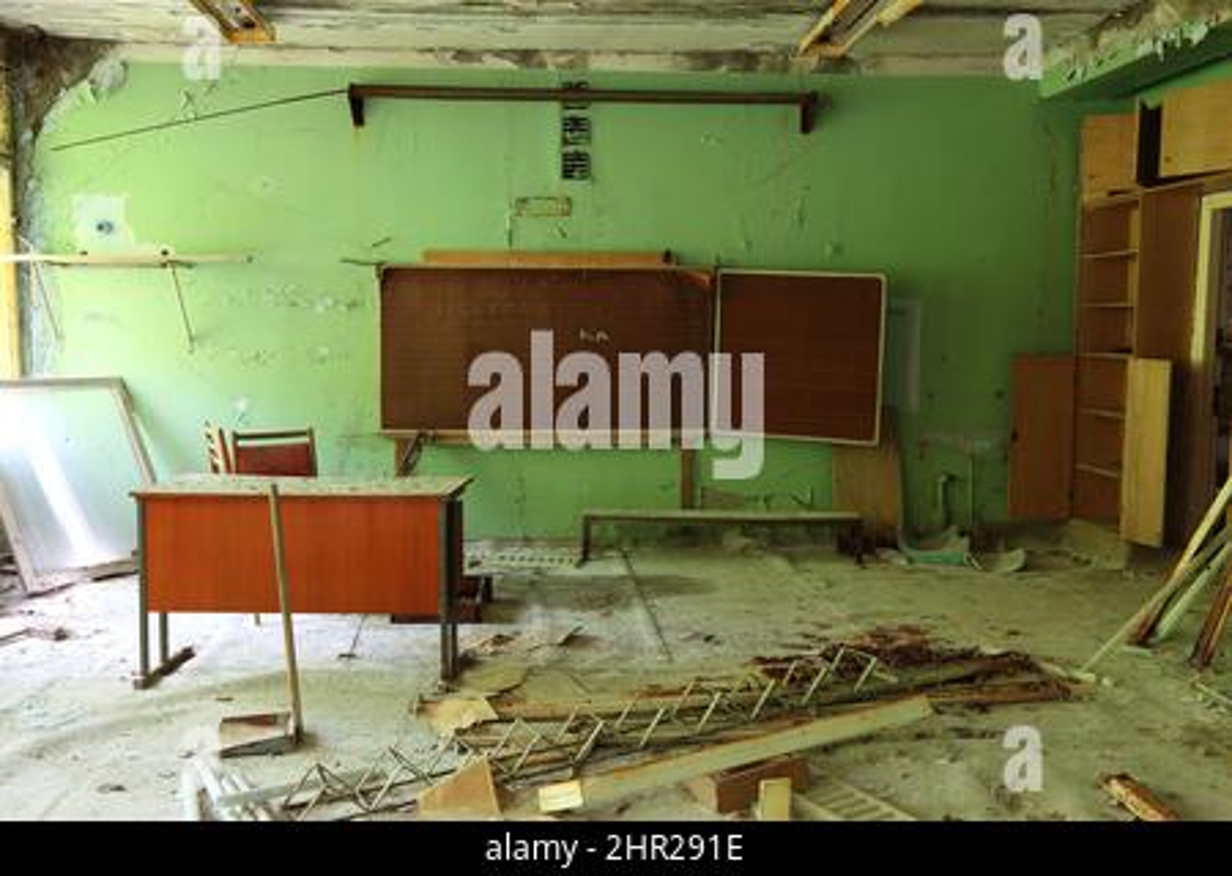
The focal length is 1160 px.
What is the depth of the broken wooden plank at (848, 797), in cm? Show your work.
Opposite edges: (796, 813), (914, 816)
Actual size ≈ 33.0 cm
Apparent size = √((914 - 796)² + (816 - 813)²) = 118 px
Distance = focal length · actual size / apparent size = 1160 · 33.0 / 118 = 324.4 cm
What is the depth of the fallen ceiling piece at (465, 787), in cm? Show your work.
Opposite edges: (417, 802), (501, 802)
Actual size ≈ 23.3 cm
Apparent size = 501 - 417 = 84 px
Distance = focal length · actual size / apparent size = 1160 · 23.3 / 84 = 321.8 cm
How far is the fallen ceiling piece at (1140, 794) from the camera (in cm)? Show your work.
Opposite edges: (1107, 774), (1170, 821)
Actual size ≈ 21.9 cm
Apparent size = √((1170 - 1107)² + (821 - 774)²) = 79 px
Distance = focal length · actual size / apparent size = 1160 · 21.9 / 79 = 321.6 cm
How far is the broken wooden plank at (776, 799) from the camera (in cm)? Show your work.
Opposite edges: (774, 778), (774, 820)
Actual size ≈ 11.7 cm
Apparent size = 820 - 778 = 42 px
Distance = focal length · actual size / apparent size = 1160 · 11.7 / 42 = 323.1 cm
